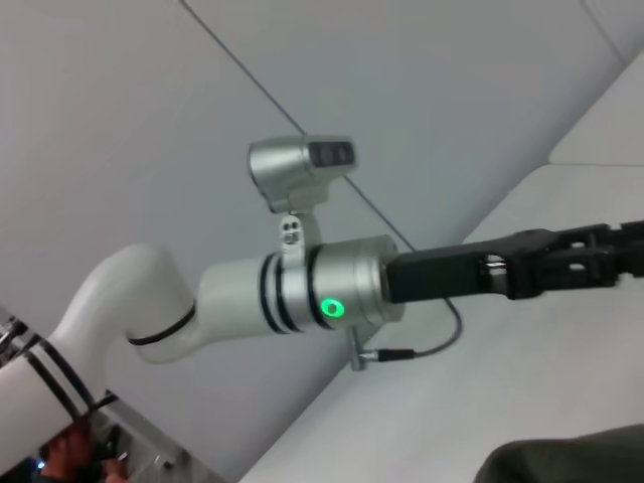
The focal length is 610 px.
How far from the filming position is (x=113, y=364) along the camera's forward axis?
74.7 centimetres

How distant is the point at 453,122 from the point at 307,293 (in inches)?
18.77

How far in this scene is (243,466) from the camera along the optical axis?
0.810m

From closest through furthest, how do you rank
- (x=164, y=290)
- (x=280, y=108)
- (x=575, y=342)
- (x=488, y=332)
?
(x=164, y=290)
(x=575, y=342)
(x=488, y=332)
(x=280, y=108)

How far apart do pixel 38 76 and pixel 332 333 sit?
0.463m

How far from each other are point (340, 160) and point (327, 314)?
4.23 inches

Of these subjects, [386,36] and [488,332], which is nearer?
[488,332]

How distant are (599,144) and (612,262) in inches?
17.04

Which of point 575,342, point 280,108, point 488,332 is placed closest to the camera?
point 575,342

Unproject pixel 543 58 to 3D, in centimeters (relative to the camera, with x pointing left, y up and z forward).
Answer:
(-28.8, 24.8, 82.1)

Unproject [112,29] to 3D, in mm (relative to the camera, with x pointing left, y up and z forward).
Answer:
(237, 236, 676)

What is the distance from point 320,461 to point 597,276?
16.87 inches

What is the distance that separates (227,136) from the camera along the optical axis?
734mm

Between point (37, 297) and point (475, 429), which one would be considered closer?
point (475, 429)

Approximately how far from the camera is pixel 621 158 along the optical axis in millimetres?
675

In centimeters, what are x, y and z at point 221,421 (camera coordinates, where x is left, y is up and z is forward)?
(13.7, -22.9, 79.5)

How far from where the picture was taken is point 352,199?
2.605 ft

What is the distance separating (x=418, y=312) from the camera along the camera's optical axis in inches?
30.00

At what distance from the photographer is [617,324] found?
1.646 ft

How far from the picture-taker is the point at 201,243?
2.463 ft

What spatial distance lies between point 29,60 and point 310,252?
17.22 inches

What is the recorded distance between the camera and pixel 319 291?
0.408 m
